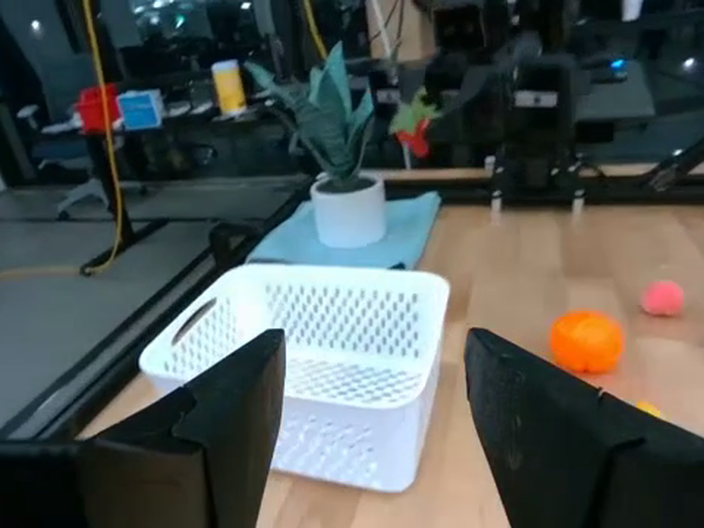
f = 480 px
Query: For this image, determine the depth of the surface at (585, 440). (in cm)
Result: The depth is 6.3 cm.
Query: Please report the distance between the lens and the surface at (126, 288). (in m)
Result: 2.419 m or so.
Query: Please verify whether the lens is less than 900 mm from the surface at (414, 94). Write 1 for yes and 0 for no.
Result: 1
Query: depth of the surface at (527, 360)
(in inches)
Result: It's roughly 3.4 in from the lens.
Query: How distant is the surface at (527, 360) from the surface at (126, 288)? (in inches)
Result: My estimate is 103.4 in.
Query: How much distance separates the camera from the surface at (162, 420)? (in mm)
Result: It's about 63 mm away.
